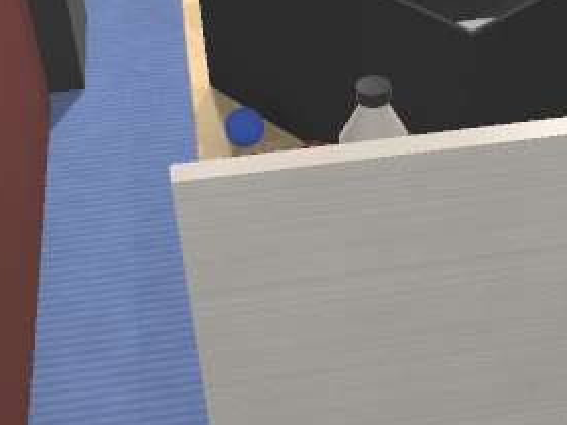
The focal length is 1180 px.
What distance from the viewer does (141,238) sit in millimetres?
2153

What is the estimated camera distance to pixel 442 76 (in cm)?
103.4

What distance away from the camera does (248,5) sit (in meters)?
1.227

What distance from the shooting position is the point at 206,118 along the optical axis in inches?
51.66

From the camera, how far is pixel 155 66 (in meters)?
2.641

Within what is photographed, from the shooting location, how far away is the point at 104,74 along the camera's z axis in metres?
2.627

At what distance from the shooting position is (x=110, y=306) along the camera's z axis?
2.012m
